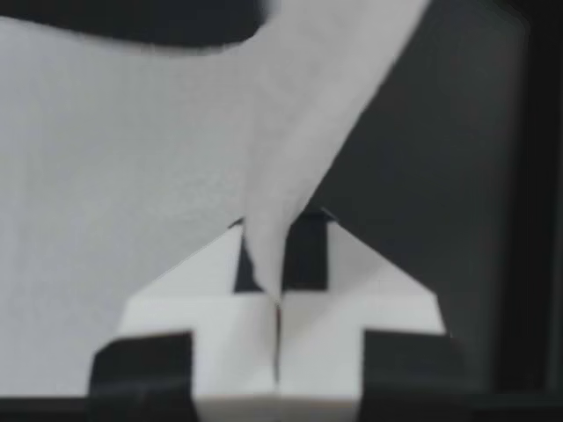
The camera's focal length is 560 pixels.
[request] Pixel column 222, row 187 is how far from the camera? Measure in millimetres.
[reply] That's 250 millimetres.
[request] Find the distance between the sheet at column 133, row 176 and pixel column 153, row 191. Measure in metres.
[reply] The distance is about 0.010 metres.
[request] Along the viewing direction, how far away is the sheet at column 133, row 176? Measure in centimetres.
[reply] 23.5 centimetres, roughly.
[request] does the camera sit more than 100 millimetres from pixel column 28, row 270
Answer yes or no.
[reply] yes
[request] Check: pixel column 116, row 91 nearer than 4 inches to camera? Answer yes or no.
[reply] no
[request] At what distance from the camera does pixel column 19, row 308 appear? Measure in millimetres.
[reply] The depth is 197 millimetres.
